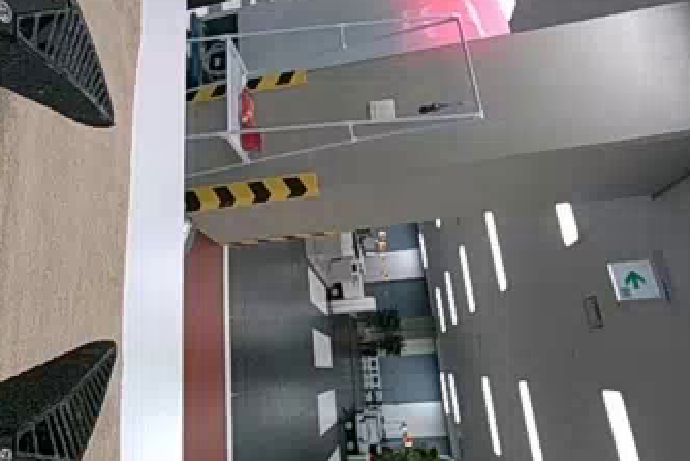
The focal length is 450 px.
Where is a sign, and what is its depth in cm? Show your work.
Location: (635, 280)
Edge pixels: (635, 260), (637, 298)
Apparent span = sqrt((637 - 635)**2 + (298 - 260)**2) = 38 px
Actual span ~ 21.9 cm
Distance = focal length * actual span / apparent span = 450 * 21.9 / 38 = 259.3 cm
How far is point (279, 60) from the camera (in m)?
2.498
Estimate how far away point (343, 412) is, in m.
8.860
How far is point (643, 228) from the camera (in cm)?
276.0
